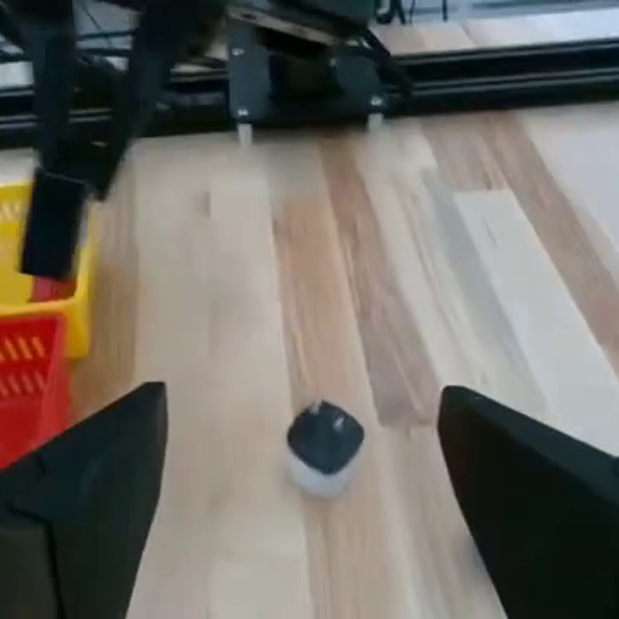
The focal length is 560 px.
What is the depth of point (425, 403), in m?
0.294
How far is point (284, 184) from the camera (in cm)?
42.2
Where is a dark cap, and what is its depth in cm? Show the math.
Pixel: (324, 442)
Edge pixels: (288, 431), (356, 465)
Apparent size = sqrt((356 - 288)**2 + (465 - 431)**2) = 76 px
Physical size ~ 3.3 cm
Distance = focal length * physical size / apparent size = 560 * 3.3 / 76 = 24.3 cm
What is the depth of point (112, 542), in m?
0.077
